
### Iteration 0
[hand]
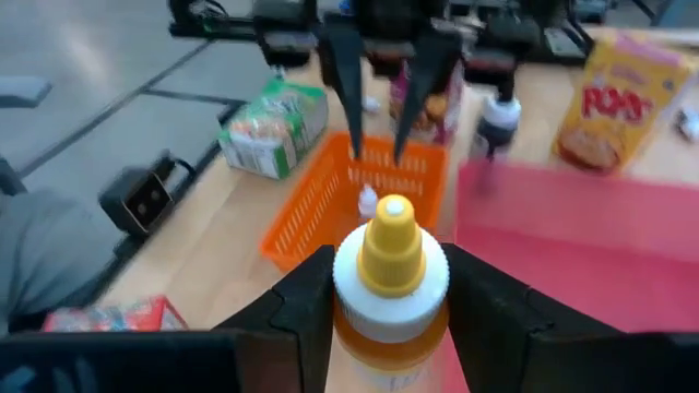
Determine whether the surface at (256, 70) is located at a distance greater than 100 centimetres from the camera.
Yes.
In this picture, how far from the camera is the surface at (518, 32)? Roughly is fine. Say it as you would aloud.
Twenty-one centimetres.

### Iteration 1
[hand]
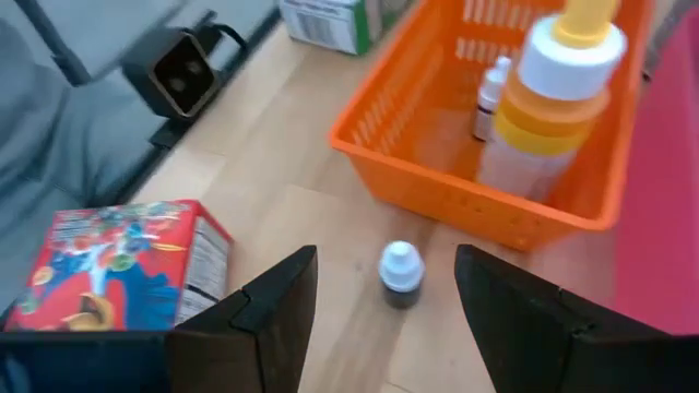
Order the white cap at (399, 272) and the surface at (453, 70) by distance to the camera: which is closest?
The white cap at (399, 272).

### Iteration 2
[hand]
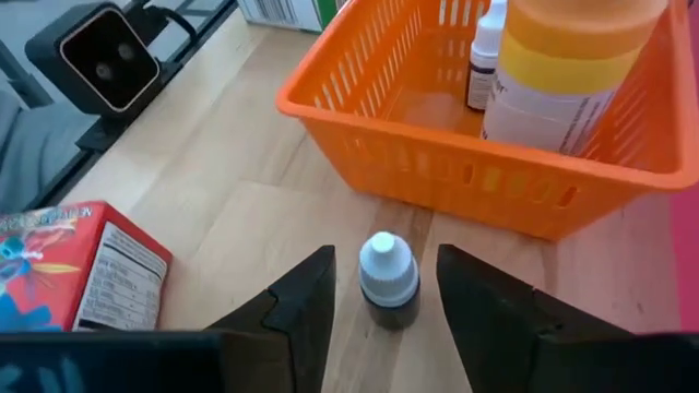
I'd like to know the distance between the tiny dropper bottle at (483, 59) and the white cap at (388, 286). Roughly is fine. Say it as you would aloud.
Eleven centimetres.
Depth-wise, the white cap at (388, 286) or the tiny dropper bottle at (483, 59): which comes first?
The white cap.
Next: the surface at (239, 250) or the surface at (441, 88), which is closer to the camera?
The surface at (239, 250).
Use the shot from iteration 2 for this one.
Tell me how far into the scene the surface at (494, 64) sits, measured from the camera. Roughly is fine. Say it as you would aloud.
Fifteen centimetres.
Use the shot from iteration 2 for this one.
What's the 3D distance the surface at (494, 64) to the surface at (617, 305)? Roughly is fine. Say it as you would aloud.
Ten centimetres.
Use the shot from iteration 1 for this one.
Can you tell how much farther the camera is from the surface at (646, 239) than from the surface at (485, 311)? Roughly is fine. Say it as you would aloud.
Five centimetres.
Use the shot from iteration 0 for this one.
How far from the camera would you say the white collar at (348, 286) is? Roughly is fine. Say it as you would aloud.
Eight centimetres.
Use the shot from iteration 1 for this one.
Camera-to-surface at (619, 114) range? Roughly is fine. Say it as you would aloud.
Fourteen centimetres.
